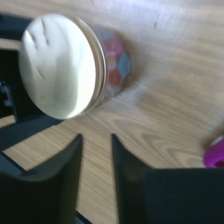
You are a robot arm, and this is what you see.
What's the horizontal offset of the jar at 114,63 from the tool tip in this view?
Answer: right 1.6 centimetres
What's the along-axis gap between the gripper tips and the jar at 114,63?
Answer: about 5.2 centimetres
